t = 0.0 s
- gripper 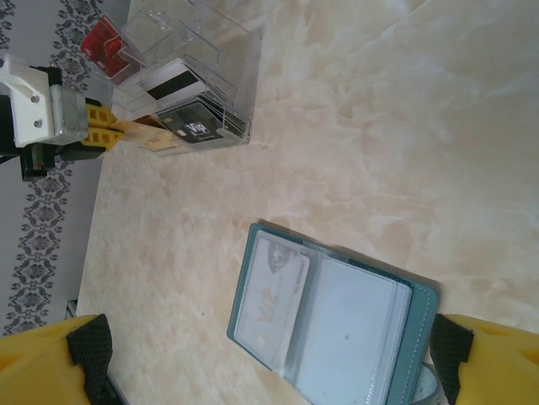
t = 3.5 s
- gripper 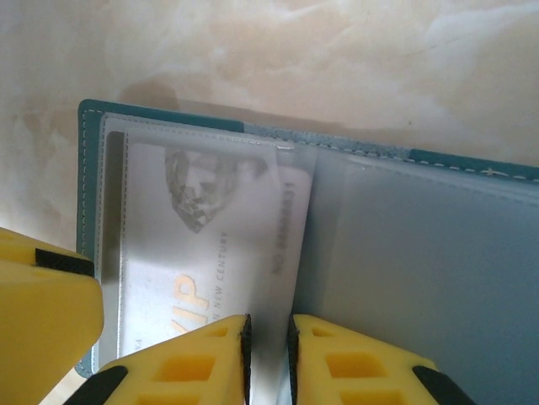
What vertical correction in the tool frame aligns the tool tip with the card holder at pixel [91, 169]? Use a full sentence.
According to the wrist camera, the card holder at pixel [91, 169] sits relative to the claw's center line at 0.04 m up.
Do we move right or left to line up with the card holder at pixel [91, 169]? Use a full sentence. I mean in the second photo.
The card holder at pixel [91, 169] lies to the gripper's left.
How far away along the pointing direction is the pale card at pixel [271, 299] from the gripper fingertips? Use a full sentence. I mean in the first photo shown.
Only counting the approach direction, the pale card at pixel [271, 299] is forward of the fingertip plane by 0.13 m.
